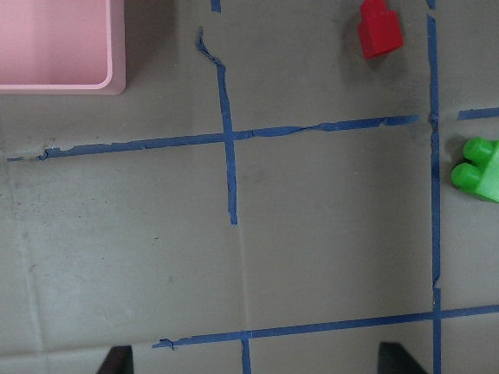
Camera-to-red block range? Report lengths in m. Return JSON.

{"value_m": 0.417}

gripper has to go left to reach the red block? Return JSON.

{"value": false}

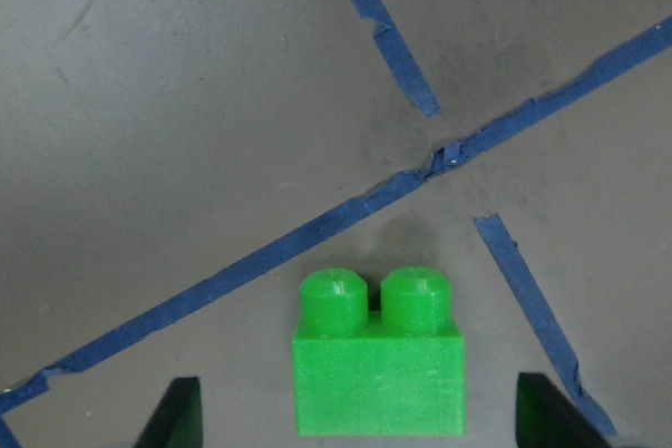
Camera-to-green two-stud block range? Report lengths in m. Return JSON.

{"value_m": 0.186}

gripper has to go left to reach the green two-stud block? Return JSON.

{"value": false}

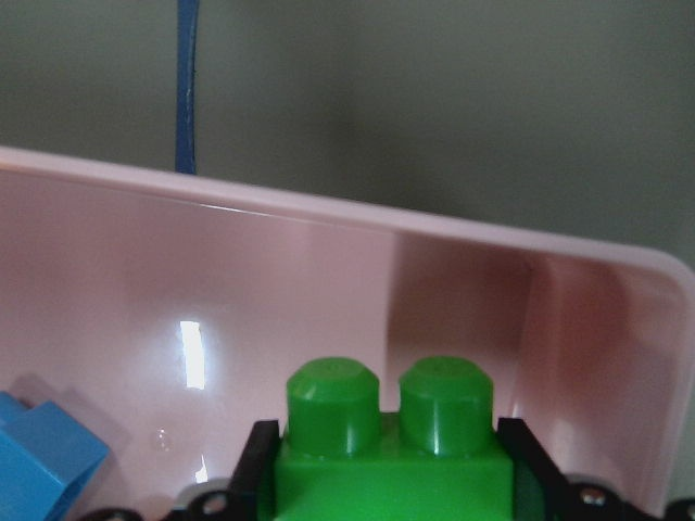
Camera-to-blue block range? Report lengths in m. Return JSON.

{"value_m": 0.213}

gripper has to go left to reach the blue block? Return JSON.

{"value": true}

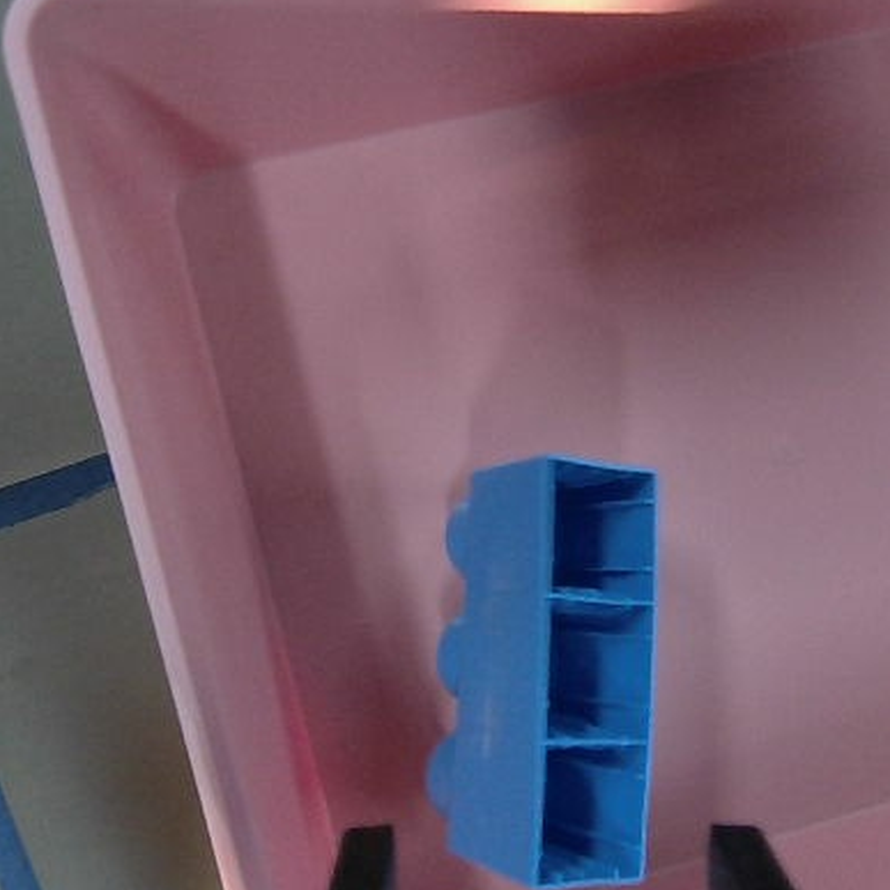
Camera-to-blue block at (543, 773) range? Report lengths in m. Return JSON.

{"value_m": 0.242}

